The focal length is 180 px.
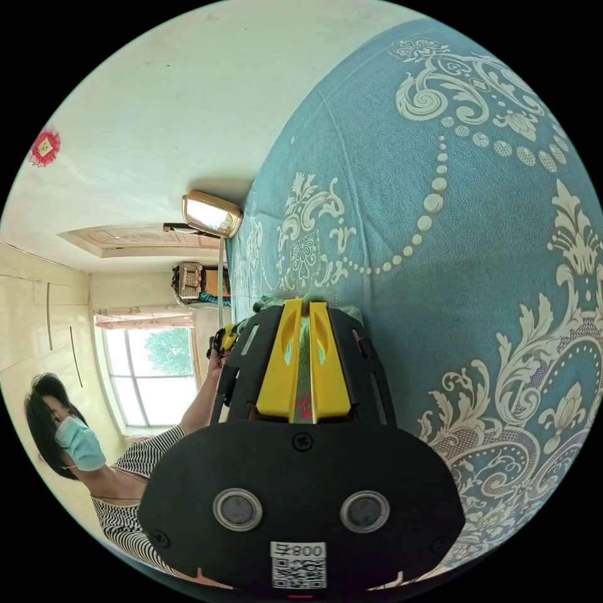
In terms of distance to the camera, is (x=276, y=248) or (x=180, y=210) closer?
(x=276, y=248)

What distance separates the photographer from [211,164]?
0.619m

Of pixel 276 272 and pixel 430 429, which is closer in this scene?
pixel 430 429

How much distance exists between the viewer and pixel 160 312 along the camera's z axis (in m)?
2.876

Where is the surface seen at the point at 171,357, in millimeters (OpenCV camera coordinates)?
(-2982, 1176, 3200)

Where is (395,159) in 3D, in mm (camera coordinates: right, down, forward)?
(120, -192, 164)

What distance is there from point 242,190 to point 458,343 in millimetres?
1162

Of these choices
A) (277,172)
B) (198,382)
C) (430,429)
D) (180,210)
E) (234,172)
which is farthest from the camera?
(198,382)

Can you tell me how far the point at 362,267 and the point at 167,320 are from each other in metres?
4.012

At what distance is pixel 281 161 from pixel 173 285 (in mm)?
2901

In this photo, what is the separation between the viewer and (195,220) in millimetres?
1061

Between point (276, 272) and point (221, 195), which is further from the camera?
point (221, 195)

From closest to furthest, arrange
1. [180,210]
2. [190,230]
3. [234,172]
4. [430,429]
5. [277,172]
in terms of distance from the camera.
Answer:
[430,429], [277,172], [234,172], [180,210], [190,230]

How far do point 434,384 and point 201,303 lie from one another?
3329 mm

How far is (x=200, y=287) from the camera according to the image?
2.599m

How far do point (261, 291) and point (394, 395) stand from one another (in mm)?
572

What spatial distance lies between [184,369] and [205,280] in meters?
2.270

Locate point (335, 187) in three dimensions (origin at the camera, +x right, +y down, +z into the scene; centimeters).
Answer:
(5.6, -21.4, 27.5)

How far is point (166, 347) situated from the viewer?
3129 millimetres

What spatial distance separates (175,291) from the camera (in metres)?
2.501

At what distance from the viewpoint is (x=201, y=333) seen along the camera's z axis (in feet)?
11.098

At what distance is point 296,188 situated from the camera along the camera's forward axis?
399 mm

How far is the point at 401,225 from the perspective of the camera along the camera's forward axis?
0.583ft
